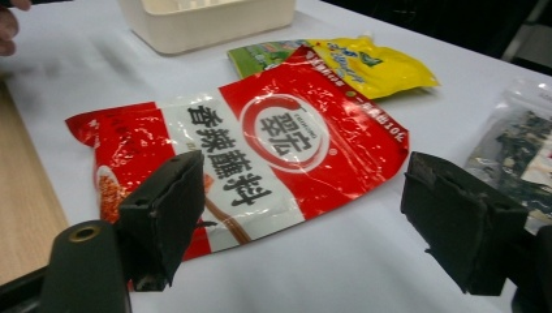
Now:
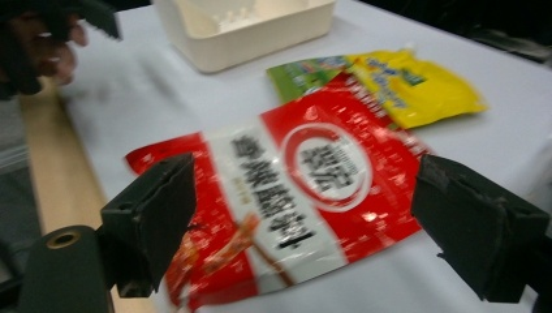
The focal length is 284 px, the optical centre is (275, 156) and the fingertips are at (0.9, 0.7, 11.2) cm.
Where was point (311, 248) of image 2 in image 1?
[267, 205]
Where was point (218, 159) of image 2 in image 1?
[171, 125]
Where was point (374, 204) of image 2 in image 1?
[332, 165]
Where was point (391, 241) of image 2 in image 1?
[349, 200]
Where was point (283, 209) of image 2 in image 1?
[239, 170]
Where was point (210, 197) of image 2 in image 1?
[161, 158]
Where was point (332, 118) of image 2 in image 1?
[292, 89]
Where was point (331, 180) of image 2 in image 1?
[290, 145]
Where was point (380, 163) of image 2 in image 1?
[340, 129]
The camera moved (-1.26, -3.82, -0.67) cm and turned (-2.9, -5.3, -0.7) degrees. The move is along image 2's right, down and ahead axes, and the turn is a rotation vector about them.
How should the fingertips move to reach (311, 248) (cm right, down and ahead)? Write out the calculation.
Same point in image 1: (267, 205)
Lens distortion: small
Without the rotation = (267, 205) rotated by (2.9, 5.3, 0.7) degrees = (293, 190)
Shift in y = 190 - 248 = -58 px
Pixels from centre = 190 - 156 = 34 px
Depth = (focal length * move down - pixels from centre * move ahead) / shift = (284 * (-3.82) - 34 * (-0.67)) / (-58) = (-1084.88 - (-22.78)) / (-58) = -1062.1 / (-58) = 18.3 cm
Right of the camera = (x - centre x) * depth / focal length = (311 - 275) * 18.3 / 284 = 2.3 cm
Down from the camera = (y - centre y) * depth / focal length = (248 - 156) * 18.3 / 284 = 5.9 cm
Offset = (right, down, depth) - fingertips = (2.3, 5.9, 18.3) - (0.9, 0.7, 11.2) = (1.4, 5.2, 7.1) cm
Would closing now pinch that exact spot? no
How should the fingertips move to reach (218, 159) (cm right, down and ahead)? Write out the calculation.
Same point in image 1: (171, 125)
Lens distortion: small
Without the rotation = (171, 125) rotated by (2.9, 5.3, 0.7) degrees = (200, 110)
Shift in y = 110 - 159 = -49 px
Pixels from centre = 110 - 156 = -46 px
Depth = (focal length * move down - pixels from centre * move ahead) / shift = (284 * (-3.82) - (-46) * (-0.67)) / (-49) = (-1084.88 - 30.82) / (-49) = -1115.7 / (-49) = 22.8 cm
Right of the camera = (x - centre x) * depth / focal length = (218 - 275) * 22.8 / 284 = -4.6 cm
Down from the camera = (y - centre y) * depth / focal length = (159 - 156) * 22.8 / 284 = 0.2 cm
Offset = (right, down, depth) - fingertips = (-4.6, 0.2, 22.8) - (0.9, 0.7, 11.2) = (-5.5, -0.5, 11.6) cm
Would closing now pinch that exact spot? no
